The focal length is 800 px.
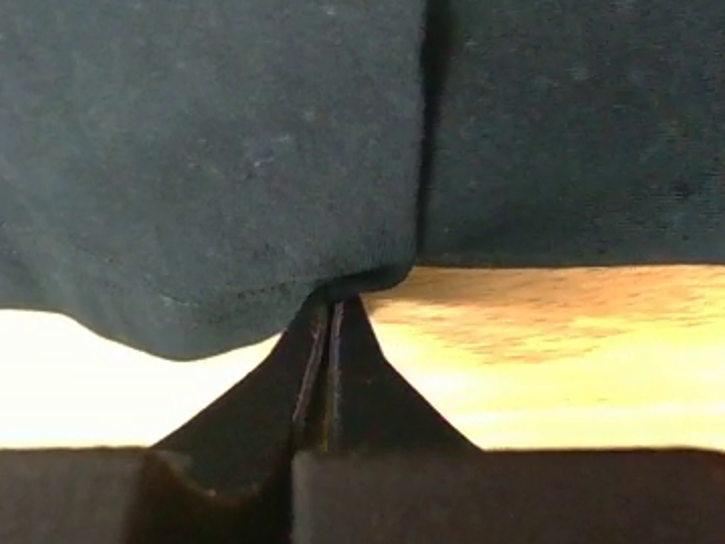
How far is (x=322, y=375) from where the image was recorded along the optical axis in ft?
0.36

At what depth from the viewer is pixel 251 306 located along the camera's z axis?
0.15 m

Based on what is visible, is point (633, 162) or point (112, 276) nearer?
point (633, 162)

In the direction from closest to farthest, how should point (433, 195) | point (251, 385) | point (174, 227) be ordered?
point (251, 385) < point (433, 195) < point (174, 227)

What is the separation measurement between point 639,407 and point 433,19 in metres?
0.09

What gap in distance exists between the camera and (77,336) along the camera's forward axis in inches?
7.91

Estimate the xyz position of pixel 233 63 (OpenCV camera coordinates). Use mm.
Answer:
(-20, -32, 121)

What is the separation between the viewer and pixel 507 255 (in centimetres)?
13.0

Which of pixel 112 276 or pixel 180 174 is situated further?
pixel 112 276

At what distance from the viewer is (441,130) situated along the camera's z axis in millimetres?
117

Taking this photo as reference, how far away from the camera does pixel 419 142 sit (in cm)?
11.8

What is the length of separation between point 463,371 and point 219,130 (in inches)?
2.73

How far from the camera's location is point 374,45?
4.35 inches

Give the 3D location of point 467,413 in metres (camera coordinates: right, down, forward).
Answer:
(0.022, 0.029, 0.169)

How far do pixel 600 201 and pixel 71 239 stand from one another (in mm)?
105

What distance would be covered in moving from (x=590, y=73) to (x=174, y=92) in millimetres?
67

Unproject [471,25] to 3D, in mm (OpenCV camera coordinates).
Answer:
(15, -34, 106)

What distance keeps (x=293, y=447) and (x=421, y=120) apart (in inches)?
2.16

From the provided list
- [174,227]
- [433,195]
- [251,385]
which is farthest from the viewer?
[174,227]

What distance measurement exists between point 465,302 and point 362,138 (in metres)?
0.04

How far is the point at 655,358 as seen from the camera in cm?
14.3

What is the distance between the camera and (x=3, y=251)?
17.5cm
